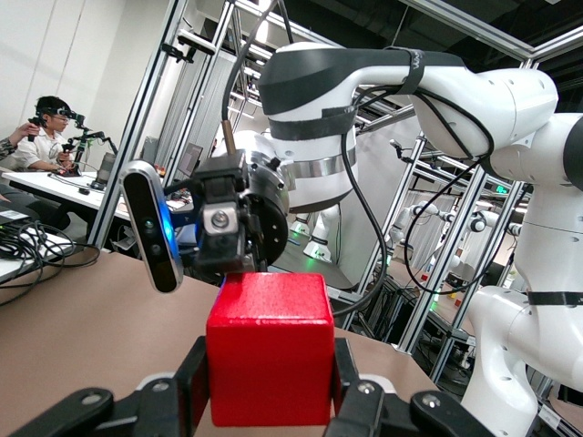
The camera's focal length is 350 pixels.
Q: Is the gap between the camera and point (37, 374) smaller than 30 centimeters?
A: No
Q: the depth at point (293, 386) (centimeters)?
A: Roughly 13.7 centimeters.
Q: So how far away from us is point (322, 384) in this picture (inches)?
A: Around 5.4 inches.
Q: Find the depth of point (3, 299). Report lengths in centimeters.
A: 73.2 centimeters from the camera.
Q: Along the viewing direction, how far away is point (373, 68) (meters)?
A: It's 0.378 meters away.
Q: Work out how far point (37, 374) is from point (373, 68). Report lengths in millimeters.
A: Straight line: 685 millimeters.
